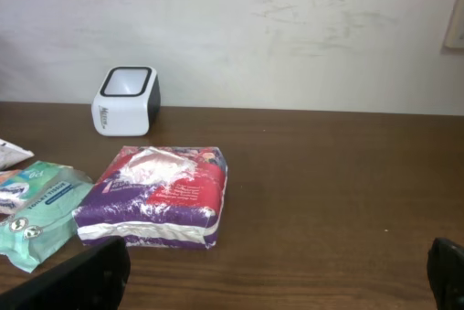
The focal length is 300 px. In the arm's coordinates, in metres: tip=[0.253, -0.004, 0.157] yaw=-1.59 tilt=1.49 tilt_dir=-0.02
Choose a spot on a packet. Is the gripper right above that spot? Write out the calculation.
Packet: pixel (28, 236)
Going straight down, the gripper lands: below the picture
Error right in the picture ≈ -0.220 m
Error up in the picture ≈ 0.123 m
Picture right, in the arm's axes = (cos(yaw), sin(yaw)) = (cos(-1.59), sin(-1.59)) = (-0.019, -1.000)
Picture up, in the arm's axes = (-sin(yaw), cos(yaw)) = (1.000, -0.019)
Move = error right × picture right + error up × picture up = -0.220 × (-0.019, -1.000) + 0.123 × (1.000, -0.019) = (0.127, 0.218) m
Target = tip + move = (0.253, -0.004) + (0.127, 0.218) = (0.380, 0.214) m
Length of the move = √(0.127² + 0.218²) = 0.252 m
Lined up (within 0.02 m)? 0.252 ≥ 0.02, so no
